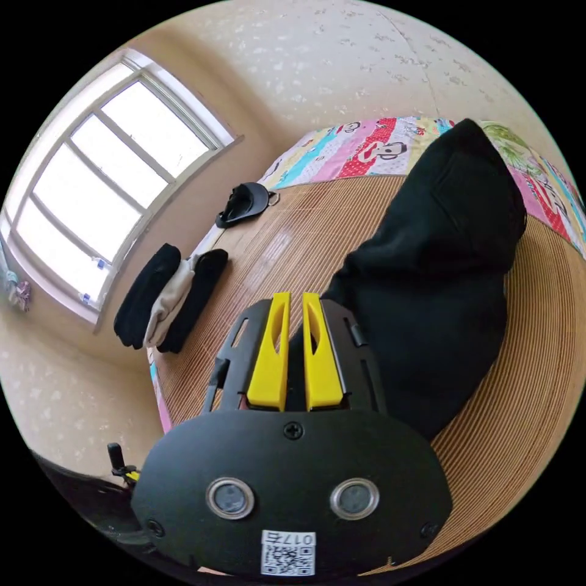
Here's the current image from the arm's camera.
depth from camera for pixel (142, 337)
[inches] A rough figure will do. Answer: Close to 11 in.
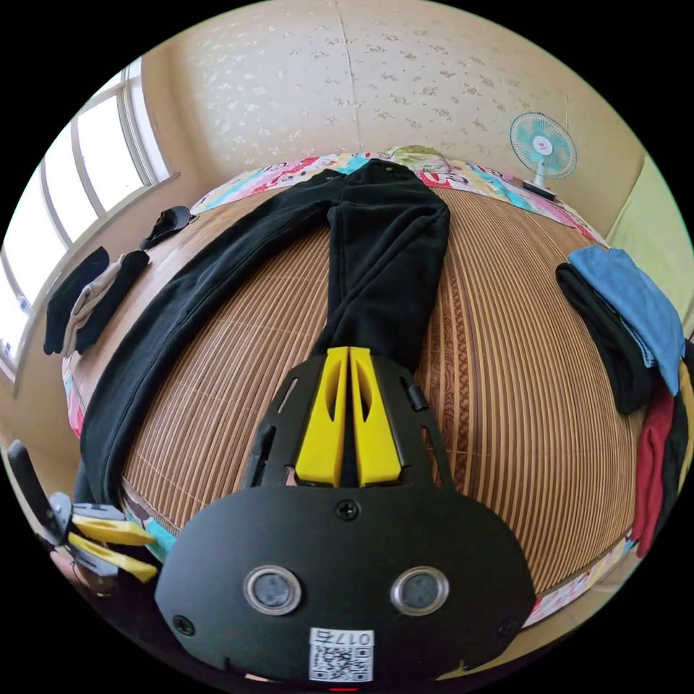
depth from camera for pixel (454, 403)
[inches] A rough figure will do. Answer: Close to 5 in.
